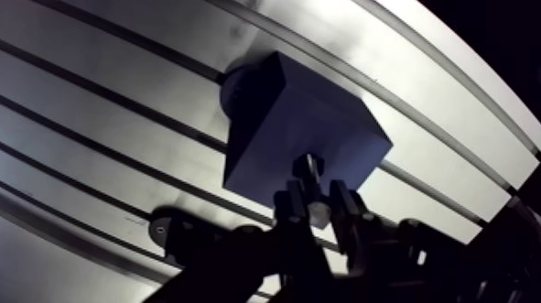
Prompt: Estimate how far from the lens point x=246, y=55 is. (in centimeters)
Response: 23.8 cm

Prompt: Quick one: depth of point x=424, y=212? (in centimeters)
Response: 32.0 cm

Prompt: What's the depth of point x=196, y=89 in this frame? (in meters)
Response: 0.248 m

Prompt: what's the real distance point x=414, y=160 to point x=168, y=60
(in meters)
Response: 0.215 m

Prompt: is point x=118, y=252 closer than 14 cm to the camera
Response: no

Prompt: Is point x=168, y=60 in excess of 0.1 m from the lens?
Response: yes

